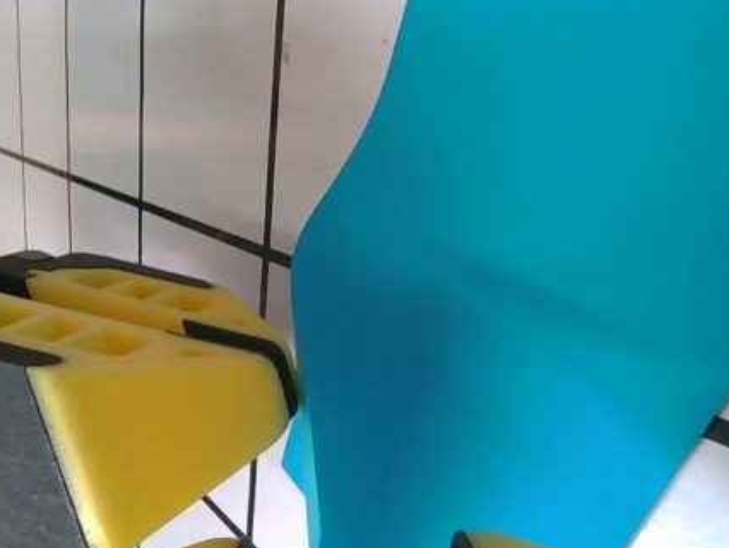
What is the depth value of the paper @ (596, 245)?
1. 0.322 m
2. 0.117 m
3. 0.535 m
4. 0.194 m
2.

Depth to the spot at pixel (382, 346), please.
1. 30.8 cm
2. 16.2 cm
2.

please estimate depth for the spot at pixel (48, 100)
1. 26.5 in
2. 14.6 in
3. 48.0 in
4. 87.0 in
2.

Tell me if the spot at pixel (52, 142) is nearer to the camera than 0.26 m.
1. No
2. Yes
1.

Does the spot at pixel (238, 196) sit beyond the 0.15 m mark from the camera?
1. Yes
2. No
1.

